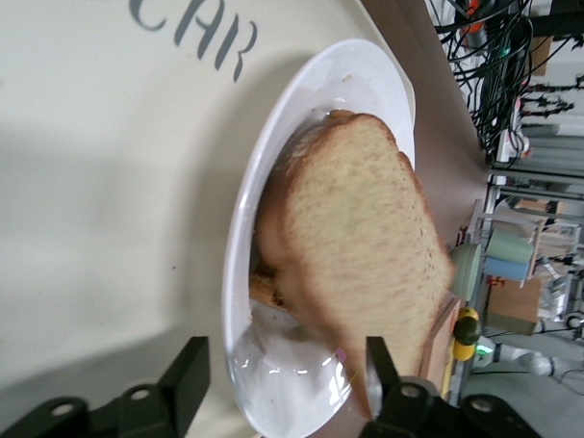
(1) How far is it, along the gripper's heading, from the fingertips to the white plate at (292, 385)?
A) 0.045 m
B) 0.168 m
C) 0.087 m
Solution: A
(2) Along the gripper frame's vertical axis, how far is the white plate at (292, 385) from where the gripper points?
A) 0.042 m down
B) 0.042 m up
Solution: A
